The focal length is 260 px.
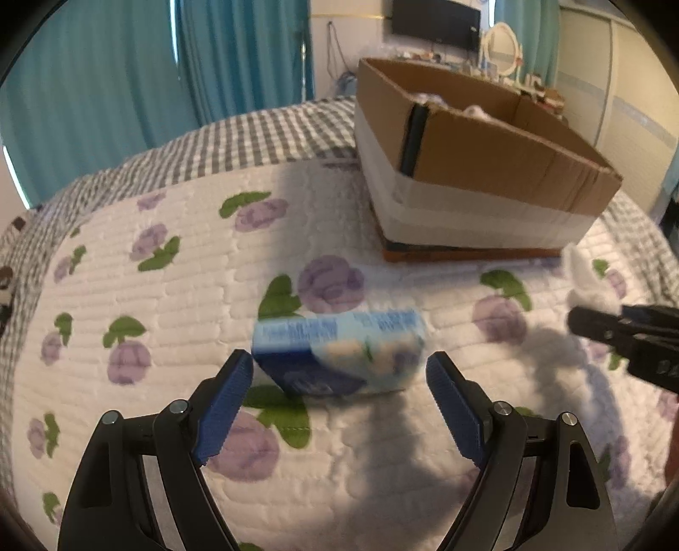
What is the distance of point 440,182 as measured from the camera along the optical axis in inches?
4.77

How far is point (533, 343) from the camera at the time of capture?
141 millimetres

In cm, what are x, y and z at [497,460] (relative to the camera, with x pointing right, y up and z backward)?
(4.2, -4.6, -4.8)

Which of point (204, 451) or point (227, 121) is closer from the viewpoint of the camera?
point (204, 451)

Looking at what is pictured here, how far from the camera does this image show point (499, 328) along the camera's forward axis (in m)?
0.149

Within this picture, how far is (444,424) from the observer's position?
0.114 m

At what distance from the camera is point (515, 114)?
0.226m

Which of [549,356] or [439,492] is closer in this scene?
[439,492]

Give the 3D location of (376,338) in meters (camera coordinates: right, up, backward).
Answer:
(0.015, -0.021, -0.100)

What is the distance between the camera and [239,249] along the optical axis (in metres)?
0.195

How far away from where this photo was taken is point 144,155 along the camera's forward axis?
361 mm

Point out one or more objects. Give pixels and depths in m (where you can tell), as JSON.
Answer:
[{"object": "towel", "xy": [588, 284]}, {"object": "floral quilt", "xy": [170, 297], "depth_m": 0.174}, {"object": "box", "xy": [501, 161], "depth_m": 0.106}, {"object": "blue tissue pack", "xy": [340, 352], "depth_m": 0.100}]

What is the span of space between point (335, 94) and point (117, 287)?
6.505 ft

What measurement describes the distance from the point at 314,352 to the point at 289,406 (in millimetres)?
51

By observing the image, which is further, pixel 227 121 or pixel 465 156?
pixel 227 121

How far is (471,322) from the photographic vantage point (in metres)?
0.153

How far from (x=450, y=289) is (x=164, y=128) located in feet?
5.591

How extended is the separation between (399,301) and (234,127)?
0.372 metres
